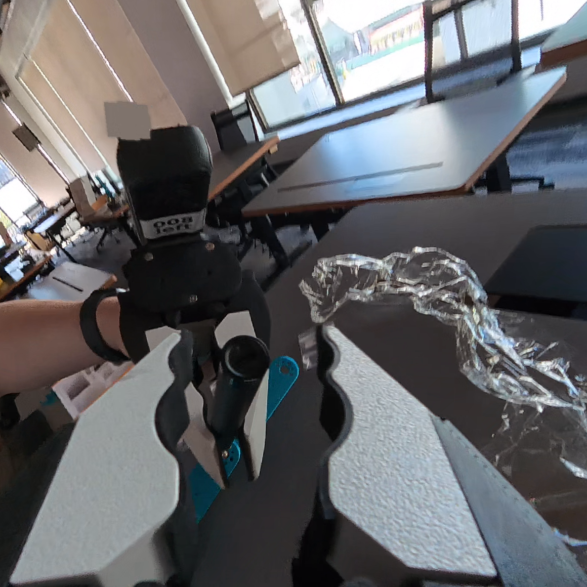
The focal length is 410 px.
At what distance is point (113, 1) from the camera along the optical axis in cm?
504.3

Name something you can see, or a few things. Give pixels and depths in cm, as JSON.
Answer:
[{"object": "blue bracket", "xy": [281, 373], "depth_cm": 35.6}]

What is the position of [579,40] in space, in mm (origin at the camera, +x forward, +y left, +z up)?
(968, -556, 480)

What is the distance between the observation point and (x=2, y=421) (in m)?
2.191

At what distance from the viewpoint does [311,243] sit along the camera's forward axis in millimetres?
3161

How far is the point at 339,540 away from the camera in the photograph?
6.5 centimetres

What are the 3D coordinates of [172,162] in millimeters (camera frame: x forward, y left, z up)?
(203, 58, 59)

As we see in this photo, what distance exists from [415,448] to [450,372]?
264 mm

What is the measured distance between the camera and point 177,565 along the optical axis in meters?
0.067

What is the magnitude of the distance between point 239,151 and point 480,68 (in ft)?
4.836

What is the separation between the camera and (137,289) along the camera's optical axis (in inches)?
9.83

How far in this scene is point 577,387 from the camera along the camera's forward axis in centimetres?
27.1

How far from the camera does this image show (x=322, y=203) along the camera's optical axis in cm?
182.0
